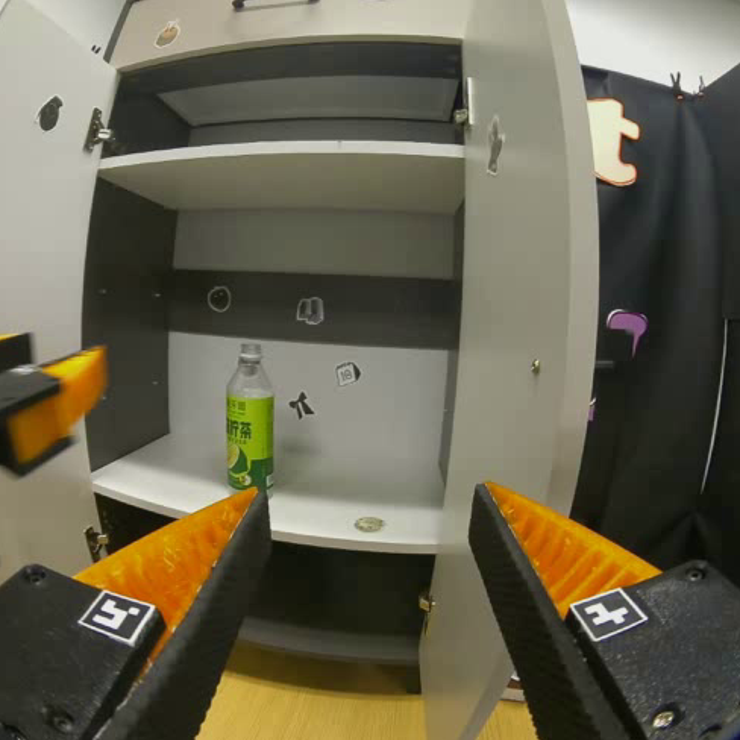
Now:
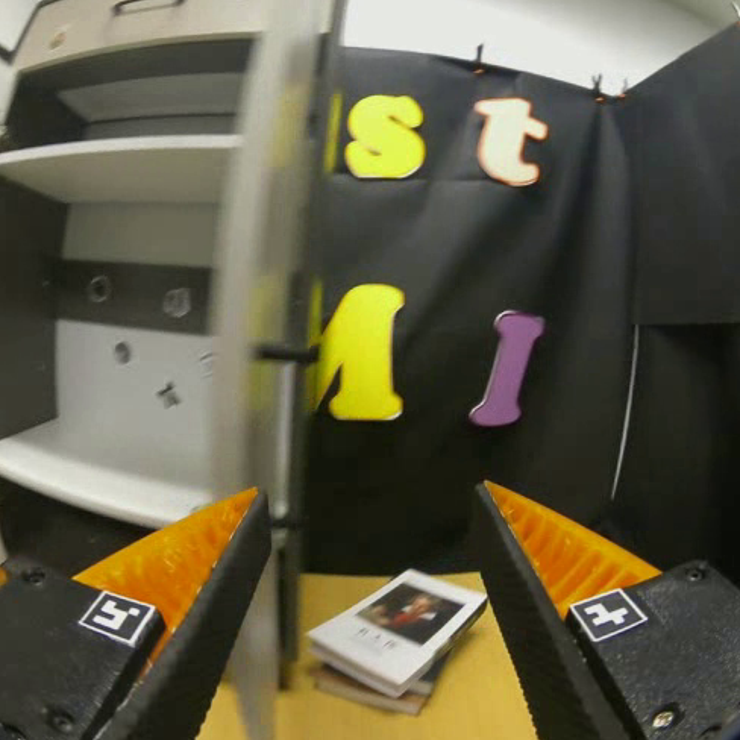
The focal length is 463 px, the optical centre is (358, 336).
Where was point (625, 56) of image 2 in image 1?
[697, 55]
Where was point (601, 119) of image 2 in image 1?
[683, 117]
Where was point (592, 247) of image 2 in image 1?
[683, 246]
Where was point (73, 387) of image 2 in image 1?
[188, 401]
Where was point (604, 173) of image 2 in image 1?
[691, 172]
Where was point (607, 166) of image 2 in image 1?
[693, 165]
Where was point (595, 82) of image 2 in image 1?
[674, 81]
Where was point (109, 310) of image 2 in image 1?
[230, 320]
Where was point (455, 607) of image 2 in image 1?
hidden
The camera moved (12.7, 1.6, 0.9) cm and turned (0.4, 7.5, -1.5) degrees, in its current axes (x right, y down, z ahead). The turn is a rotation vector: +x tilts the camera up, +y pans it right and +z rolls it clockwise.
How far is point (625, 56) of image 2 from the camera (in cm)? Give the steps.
Same point in image 1: (697, 55)
Lens distortion: too large to triangulate
Depth ≈ 96.9 cm
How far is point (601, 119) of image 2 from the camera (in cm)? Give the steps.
Same point in image 1: (683, 117)
Lens distortion: too large to triangulate
Depth ≈ 97.1 cm
